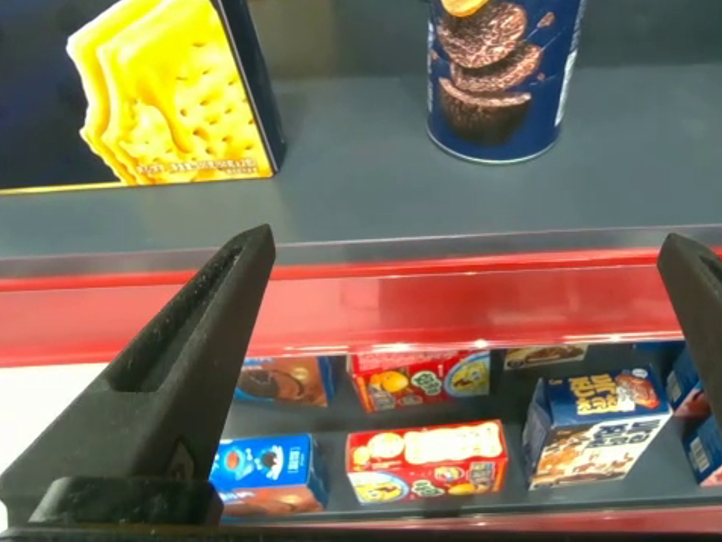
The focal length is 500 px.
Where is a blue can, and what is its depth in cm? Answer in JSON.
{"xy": [503, 40], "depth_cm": 19.7}
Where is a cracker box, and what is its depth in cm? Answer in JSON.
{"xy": [424, 461], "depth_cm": 41.4}
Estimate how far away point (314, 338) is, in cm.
21.9
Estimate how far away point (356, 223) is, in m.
0.219
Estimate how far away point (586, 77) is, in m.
0.280
